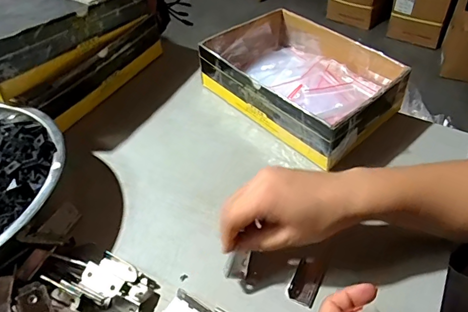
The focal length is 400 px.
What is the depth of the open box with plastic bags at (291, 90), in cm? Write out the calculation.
Edges: (221, 31), (371, 134)
Actual size ≈ 26.4 cm
Apparent size = √((371 − 221)² + (134 − 31)²) = 182 px
Distance = focal length × actual size ÷ apparent size = 400 × 26.4 ÷ 182 = 58.0 cm
